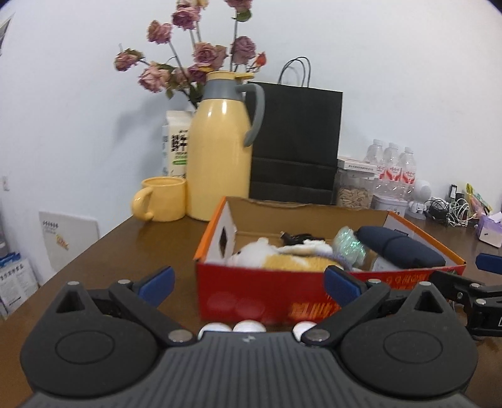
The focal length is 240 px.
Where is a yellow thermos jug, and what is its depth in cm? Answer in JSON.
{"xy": [222, 135], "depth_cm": 43.6}
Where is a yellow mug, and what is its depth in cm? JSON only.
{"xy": [161, 200], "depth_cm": 44.5}
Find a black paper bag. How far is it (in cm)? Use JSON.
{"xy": [295, 146], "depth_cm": 57.8}
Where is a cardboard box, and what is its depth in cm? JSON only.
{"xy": [231, 293], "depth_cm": 20.0}
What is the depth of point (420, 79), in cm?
57.1
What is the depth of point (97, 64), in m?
0.615
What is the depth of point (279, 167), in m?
0.593
